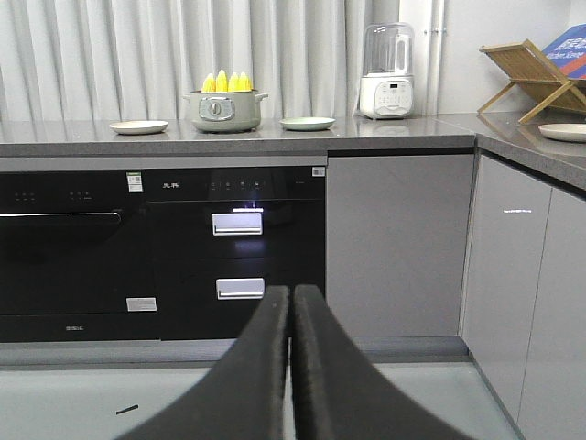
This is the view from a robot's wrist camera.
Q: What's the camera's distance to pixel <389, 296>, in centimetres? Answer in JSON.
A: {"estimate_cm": 156.9}
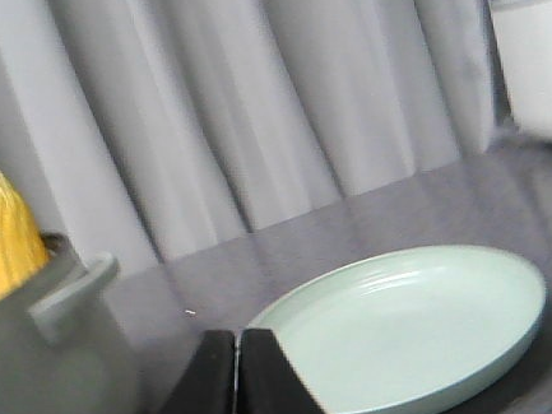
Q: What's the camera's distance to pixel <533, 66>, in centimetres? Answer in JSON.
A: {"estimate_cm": 64.5}
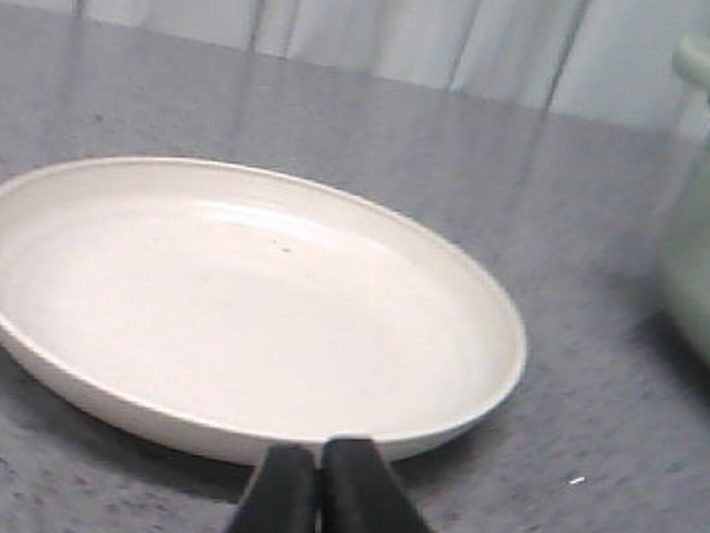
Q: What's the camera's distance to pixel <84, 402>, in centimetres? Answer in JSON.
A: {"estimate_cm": 26.8}
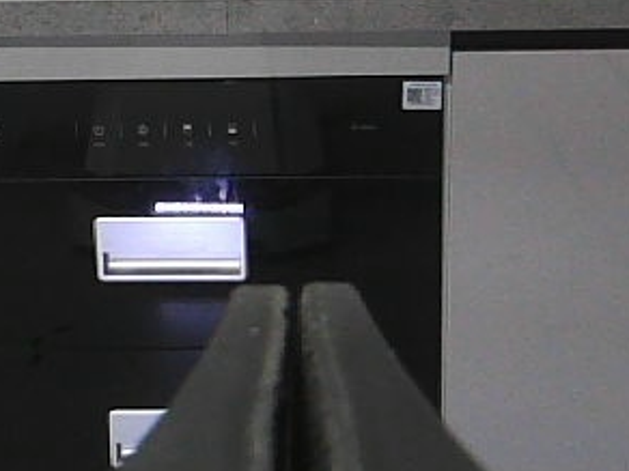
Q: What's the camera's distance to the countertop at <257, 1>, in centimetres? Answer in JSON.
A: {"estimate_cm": 103.3}
